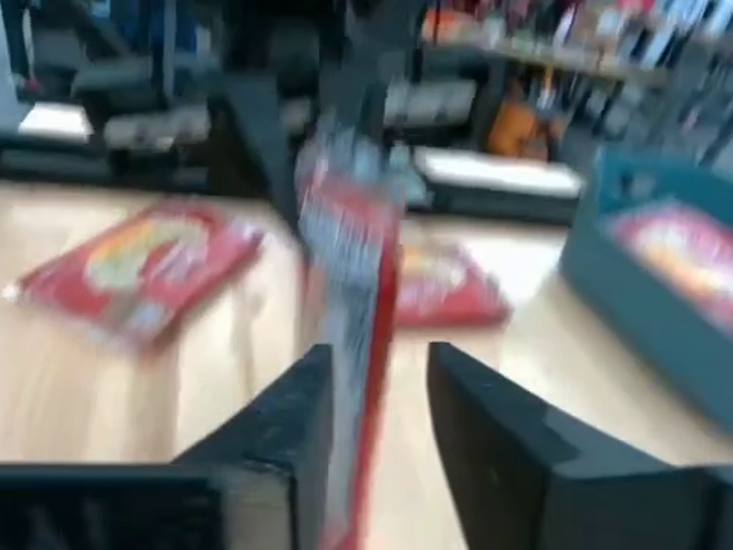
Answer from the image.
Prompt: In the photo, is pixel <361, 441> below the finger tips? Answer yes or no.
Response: yes

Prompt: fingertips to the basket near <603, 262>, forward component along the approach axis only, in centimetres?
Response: 32.4 centimetres

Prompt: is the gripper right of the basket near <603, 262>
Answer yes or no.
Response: no

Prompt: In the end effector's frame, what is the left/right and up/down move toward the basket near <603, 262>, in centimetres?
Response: right: 23.5 centimetres, then down: 8.7 centimetres

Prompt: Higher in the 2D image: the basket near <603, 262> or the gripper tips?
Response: the basket near <603, 262>

